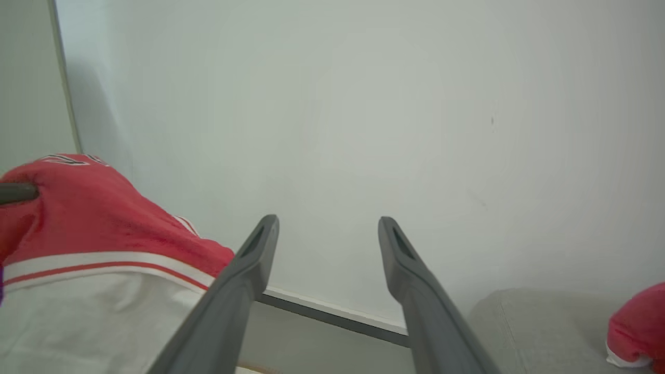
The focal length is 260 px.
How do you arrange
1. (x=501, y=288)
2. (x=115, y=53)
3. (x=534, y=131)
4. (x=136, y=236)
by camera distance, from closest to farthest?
(x=136, y=236), (x=534, y=131), (x=501, y=288), (x=115, y=53)

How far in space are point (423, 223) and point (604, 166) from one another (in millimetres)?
337

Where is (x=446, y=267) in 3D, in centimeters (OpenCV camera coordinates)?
(27.0, 14.4, 58.8)

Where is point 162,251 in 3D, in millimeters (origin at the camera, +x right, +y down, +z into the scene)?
(-140, 37, 206)

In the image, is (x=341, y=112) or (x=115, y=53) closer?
(x=341, y=112)

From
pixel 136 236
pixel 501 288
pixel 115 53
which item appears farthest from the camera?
pixel 115 53

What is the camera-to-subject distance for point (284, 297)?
2.550 ft

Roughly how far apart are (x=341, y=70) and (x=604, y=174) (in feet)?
1.753

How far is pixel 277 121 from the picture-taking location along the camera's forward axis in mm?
607

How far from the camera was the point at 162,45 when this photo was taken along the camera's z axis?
0.641 m

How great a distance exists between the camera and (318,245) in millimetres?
685

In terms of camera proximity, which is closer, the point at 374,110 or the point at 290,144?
the point at 374,110

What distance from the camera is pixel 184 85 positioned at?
66.0 cm

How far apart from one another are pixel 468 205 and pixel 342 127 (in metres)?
0.318

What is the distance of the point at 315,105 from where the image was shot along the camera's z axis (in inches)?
22.26

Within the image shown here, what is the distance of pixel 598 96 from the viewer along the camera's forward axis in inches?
15.69

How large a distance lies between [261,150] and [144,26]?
1.507 ft

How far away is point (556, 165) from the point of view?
0.452m

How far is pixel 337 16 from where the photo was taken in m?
0.492

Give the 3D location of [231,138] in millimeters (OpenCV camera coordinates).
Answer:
(-264, -178, 665)

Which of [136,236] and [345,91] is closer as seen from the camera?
[136,236]

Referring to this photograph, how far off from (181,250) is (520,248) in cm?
61.1

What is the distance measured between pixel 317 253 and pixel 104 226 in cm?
53.7
